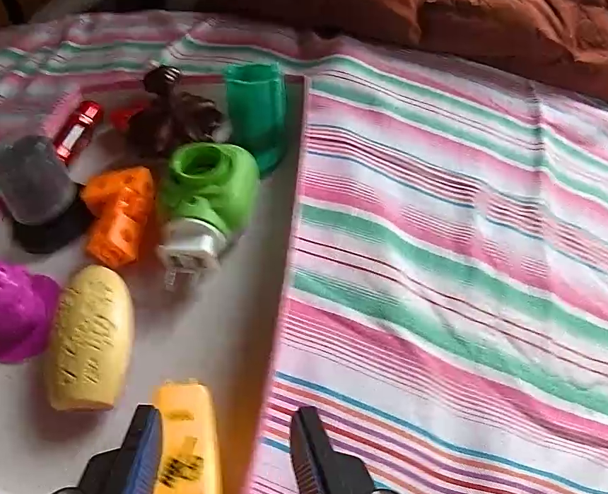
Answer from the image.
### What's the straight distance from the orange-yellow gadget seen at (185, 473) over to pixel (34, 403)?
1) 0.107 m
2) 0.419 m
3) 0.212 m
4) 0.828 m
1

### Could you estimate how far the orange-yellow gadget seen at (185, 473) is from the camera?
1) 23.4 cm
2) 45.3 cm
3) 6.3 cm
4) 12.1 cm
4

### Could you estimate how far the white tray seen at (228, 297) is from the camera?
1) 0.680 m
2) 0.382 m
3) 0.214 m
3

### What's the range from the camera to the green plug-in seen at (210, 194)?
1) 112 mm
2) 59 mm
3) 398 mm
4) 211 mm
4

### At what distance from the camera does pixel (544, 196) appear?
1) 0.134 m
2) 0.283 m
2

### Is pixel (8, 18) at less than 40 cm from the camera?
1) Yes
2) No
2

